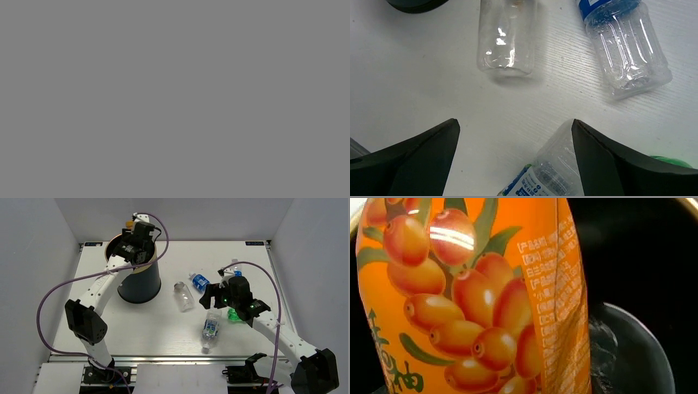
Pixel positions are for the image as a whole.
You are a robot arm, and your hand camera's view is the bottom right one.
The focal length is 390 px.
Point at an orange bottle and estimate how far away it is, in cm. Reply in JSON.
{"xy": [475, 327], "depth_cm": 8.5}
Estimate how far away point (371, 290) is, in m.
0.089
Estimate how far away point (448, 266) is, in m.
0.082
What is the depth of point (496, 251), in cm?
8.2
